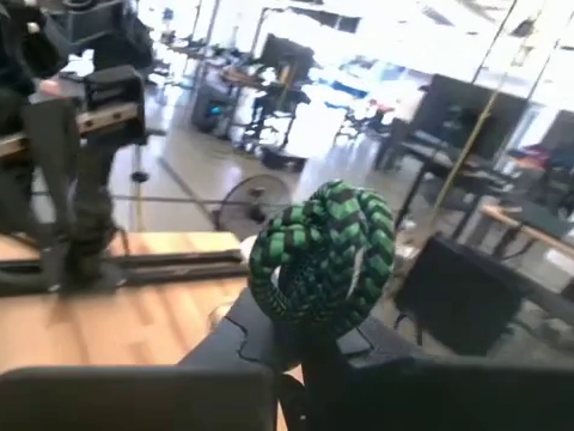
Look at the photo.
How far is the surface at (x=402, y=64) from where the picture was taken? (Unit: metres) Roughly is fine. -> The surface at (x=402, y=64) sits about 4.8 metres away.
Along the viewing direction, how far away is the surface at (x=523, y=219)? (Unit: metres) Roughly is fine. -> Estimated at 2.3 metres.
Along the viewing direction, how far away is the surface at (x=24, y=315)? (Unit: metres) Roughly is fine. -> Roughly 0.5 metres from the viewpoint.
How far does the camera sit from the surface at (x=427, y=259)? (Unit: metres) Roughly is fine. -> 2.6 metres, roughly.
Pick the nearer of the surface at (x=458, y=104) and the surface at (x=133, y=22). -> Pretty sure it's the surface at (x=133, y=22).
